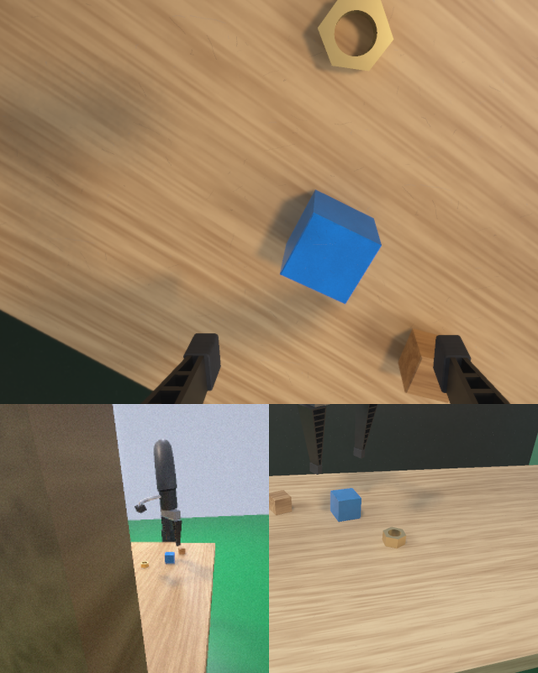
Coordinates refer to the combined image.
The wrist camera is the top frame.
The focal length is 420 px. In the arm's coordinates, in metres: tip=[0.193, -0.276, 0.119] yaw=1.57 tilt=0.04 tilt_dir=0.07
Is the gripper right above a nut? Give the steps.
Nut: at (376, 23)
Where the gripper would land: (326, 293)
Error right in the picture: about 0.023 m
Error up in the picture: about 0.133 m
Picture right, in the arm's axes = (cos(yaw), sin(yaw)) = (cos(1.57), sin(1.57)) = (0.001, 1.000)
Picture up, in the arm's axes = (-sin(yaw), cos(yaw)) = (-1.000, 0.001)
Move = error right * picture right + error up * picture up = 0.023 * (0.001, 1.000) + 0.133 * (-1.000, 0.001) = (-0.133, 0.023) m
Goal = tip + move = (0.193, -0.276) + (-0.133, 0.023) = (0.060, -0.253) m
Length of the move = sqrt((-0.133)^2 + 0.023^2) = 0.135 m
Lined up (within 0.02 m)? 0.135 >= 0.02, so no
